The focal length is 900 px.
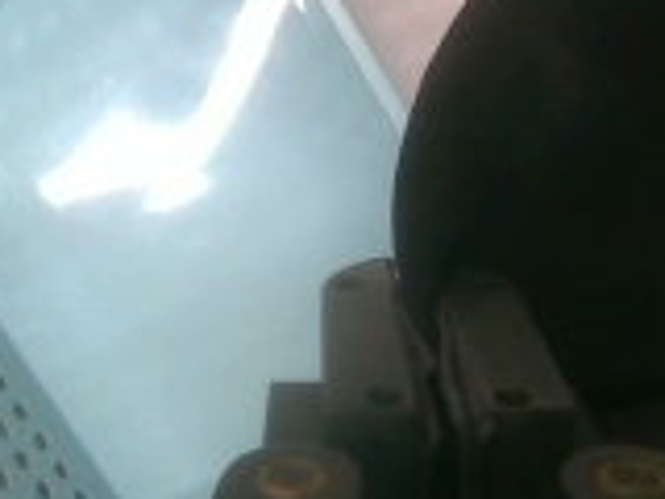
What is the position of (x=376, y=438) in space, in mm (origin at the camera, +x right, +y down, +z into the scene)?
(4, 17, 82)

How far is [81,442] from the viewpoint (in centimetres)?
38.3

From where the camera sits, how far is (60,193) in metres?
0.357

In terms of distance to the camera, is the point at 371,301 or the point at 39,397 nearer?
the point at 371,301

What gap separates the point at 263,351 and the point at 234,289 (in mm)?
28

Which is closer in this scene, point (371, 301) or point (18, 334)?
point (371, 301)

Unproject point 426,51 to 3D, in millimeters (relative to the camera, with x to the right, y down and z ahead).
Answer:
(34, -71, 329)

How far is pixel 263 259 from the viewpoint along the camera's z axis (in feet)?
1.161

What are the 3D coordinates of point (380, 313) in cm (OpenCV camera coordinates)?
(0.6, 0.8, 10.8)

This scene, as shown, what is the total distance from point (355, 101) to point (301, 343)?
9.8 centimetres

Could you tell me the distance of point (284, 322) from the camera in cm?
35.9

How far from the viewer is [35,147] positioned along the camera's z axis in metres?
0.354

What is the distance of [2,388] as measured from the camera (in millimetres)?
357

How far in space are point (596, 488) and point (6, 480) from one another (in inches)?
12.22

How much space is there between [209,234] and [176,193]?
0.021 m

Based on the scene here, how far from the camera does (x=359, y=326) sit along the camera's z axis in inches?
4.02

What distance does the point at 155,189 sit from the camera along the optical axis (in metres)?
0.352

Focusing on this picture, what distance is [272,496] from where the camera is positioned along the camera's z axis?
70mm

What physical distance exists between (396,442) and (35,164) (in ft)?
0.999
